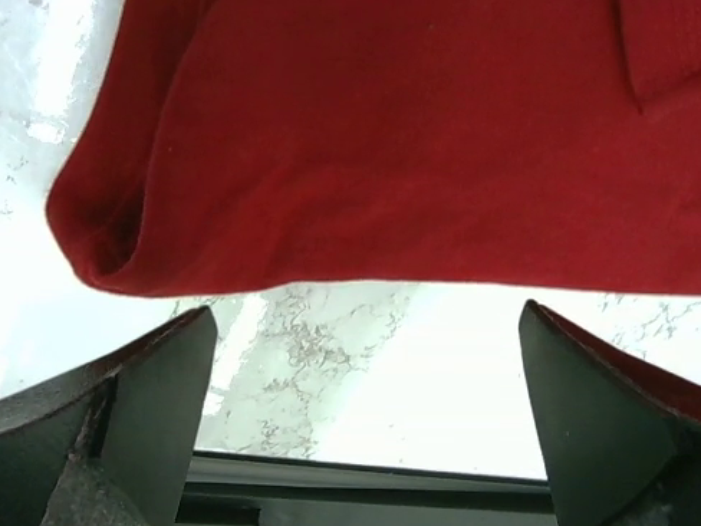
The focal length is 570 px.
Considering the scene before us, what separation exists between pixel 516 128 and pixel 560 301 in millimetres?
97

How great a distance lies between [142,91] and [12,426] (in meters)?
0.11

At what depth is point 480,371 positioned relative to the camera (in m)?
0.27

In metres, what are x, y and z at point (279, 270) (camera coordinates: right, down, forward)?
(-0.025, 0.003, 0.199)

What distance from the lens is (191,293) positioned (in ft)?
0.61

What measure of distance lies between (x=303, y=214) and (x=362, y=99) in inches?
1.74

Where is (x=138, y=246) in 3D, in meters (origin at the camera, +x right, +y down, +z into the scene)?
(-0.065, -0.005, 0.175)

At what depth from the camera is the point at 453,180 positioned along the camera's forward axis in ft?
0.64

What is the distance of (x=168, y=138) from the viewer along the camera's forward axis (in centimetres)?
16.3

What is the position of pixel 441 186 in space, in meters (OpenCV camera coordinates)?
(0.032, -0.027, 0.196)

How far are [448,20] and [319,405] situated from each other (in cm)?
17.5

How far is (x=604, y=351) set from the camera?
0.10 metres

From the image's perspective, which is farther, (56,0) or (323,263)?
(323,263)

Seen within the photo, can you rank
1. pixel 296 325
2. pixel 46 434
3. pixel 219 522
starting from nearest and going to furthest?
pixel 46 434
pixel 296 325
pixel 219 522

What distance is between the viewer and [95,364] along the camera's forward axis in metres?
0.10

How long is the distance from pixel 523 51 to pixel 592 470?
125mm

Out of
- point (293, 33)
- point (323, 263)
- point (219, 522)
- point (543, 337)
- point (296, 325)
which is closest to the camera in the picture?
point (543, 337)

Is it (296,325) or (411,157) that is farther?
(296,325)

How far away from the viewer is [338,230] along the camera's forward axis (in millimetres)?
198

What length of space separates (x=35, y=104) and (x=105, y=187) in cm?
2.9

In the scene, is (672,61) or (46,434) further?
(672,61)

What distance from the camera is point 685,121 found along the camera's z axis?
19.9cm

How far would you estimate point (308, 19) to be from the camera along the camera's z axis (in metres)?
0.15
